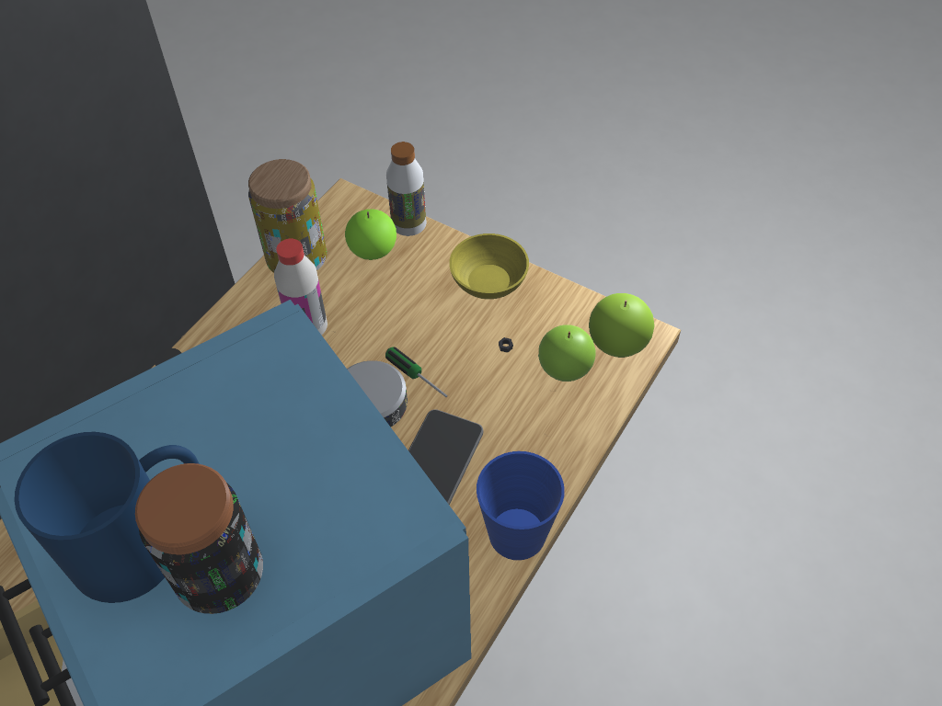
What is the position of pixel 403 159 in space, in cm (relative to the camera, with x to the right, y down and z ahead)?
(-8.5, -24.5, 122.3)

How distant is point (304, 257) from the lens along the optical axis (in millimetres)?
1131

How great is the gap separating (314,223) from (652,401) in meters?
1.11

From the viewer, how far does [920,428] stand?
6.806 feet

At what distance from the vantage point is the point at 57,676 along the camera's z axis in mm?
740

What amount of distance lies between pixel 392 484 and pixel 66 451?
24.6 centimetres

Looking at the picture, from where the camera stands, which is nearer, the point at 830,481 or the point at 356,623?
the point at 356,623

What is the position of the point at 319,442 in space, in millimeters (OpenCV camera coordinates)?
(-126, 75, 806)

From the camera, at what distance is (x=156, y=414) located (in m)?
0.82

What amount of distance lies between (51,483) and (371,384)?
475mm

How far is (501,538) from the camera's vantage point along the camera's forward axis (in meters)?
0.99

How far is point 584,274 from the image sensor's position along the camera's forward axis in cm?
234.3

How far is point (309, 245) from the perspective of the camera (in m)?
1.24

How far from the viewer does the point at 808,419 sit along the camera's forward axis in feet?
6.86

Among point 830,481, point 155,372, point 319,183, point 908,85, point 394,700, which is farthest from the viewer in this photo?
point 908,85

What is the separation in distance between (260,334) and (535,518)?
1.242 ft

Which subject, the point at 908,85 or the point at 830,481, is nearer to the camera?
the point at 830,481
